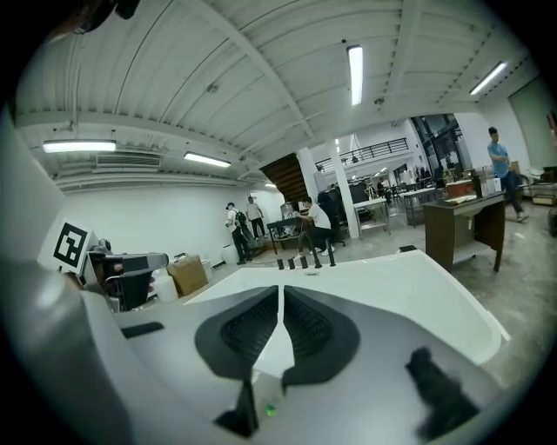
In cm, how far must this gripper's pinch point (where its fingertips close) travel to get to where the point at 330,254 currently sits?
82.7

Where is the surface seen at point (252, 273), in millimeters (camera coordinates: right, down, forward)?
(-256, 474, 1144)

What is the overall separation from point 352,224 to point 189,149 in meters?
4.201

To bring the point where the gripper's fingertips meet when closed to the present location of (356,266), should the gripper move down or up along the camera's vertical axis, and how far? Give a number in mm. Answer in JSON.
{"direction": "down", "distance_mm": 237}

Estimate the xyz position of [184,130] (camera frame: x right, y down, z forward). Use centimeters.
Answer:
(-172.0, -162.0, 174.3)

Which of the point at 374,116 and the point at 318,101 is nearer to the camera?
the point at 318,101

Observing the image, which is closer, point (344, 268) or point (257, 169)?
point (344, 268)

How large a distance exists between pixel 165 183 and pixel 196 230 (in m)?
1.521

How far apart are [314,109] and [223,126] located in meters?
1.871

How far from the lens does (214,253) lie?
3734 mm

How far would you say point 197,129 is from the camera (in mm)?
1894

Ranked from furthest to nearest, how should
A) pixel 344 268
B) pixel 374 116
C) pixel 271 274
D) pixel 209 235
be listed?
pixel 209 235, pixel 374 116, pixel 271 274, pixel 344 268

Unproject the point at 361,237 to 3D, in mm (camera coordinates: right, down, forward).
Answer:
(1917, 381, 2825)

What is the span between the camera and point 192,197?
342.1 cm

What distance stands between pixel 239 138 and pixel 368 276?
10.971 ft

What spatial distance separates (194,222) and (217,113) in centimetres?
285.7

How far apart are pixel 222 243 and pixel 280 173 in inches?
124.73

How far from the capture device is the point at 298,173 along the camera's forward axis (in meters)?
4.515

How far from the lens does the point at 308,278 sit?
2.905 feet

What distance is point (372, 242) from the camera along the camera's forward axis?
2.448 metres

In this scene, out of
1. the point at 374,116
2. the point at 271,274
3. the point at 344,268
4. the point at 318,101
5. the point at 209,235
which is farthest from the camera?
the point at 209,235

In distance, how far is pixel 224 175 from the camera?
4.359 meters

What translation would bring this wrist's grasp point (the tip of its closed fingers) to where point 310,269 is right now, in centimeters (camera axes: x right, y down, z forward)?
(21.6, 29.0, 78.4)

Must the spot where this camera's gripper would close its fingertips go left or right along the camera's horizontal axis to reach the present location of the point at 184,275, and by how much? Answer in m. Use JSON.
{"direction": "left", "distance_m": 1.859}

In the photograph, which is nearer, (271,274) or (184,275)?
(271,274)

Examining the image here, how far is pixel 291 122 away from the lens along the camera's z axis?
8.282 ft

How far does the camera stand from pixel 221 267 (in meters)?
3.588
